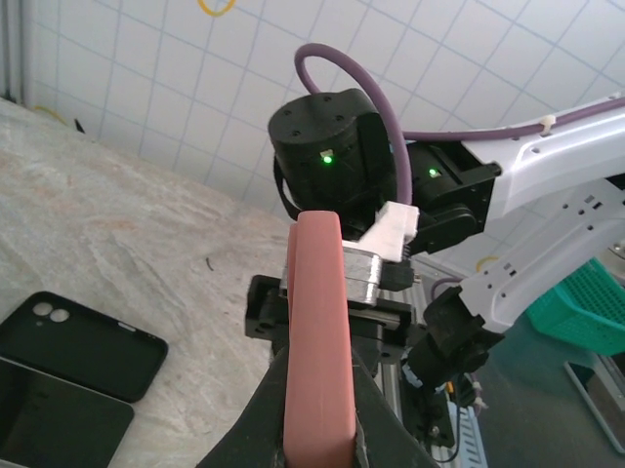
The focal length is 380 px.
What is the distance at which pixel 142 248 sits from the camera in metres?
0.513

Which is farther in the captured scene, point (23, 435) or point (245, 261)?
point (245, 261)

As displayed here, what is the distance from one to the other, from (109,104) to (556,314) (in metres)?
0.927

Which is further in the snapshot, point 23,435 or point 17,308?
point 17,308

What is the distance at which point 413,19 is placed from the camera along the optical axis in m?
0.580

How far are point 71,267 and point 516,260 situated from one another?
0.511 metres

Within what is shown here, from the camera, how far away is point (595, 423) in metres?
0.638

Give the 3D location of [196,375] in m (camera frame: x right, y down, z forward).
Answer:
(-0.124, 0.151, 0.411)

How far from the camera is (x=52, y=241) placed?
461mm

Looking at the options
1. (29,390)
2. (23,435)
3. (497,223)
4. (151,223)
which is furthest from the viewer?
(497,223)

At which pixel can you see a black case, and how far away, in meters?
(83,341), 0.382 meters

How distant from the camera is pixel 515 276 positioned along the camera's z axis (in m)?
0.422

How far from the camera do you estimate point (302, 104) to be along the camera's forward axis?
25.0 centimetres

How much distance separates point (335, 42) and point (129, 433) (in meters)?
0.590

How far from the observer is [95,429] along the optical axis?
0.327 m

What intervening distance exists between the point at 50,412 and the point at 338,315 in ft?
1.177

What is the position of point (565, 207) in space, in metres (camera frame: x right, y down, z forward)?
(0.272, -0.031, 0.405)

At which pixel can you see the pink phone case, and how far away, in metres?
(317,322), 0.078 metres

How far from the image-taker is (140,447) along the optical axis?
338 millimetres
